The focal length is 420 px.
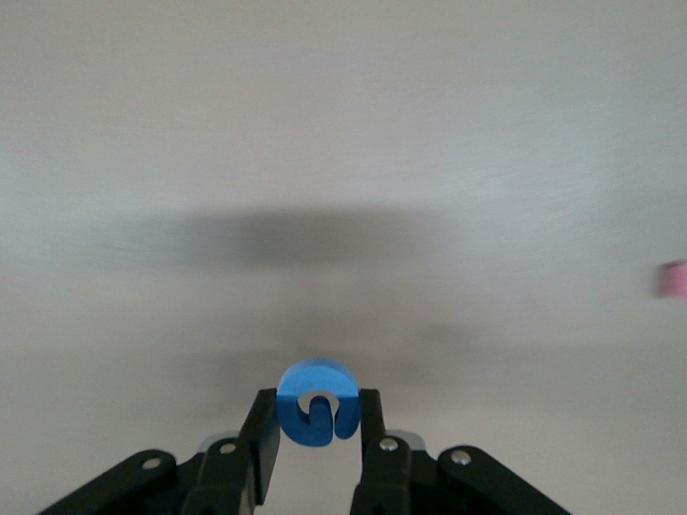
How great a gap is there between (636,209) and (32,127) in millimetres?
305

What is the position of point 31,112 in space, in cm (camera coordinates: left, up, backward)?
(16.6, 7.8, -21.7)

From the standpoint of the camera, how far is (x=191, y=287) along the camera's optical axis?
218mm

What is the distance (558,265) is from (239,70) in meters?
0.181

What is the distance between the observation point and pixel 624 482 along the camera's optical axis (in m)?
0.209

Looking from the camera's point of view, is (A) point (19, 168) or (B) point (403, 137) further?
(A) point (19, 168)

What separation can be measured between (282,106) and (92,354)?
0.562 feet

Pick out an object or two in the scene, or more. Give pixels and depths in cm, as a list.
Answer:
- blue letter (317, 399): 15.7 cm

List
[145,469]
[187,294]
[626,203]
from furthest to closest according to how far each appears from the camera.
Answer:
[187,294], [626,203], [145,469]

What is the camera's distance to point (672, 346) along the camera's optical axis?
0.197m

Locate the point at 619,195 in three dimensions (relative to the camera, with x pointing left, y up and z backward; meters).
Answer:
(-0.126, 0.029, -0.190)

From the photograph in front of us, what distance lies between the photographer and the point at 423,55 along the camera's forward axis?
0.622 ft

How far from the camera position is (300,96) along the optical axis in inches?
7.83

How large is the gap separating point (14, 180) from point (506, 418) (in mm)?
290

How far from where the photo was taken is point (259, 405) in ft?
0.476

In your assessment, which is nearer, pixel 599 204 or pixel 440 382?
pixel 599 204

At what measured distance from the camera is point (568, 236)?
0.196 meters

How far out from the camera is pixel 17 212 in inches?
8.87
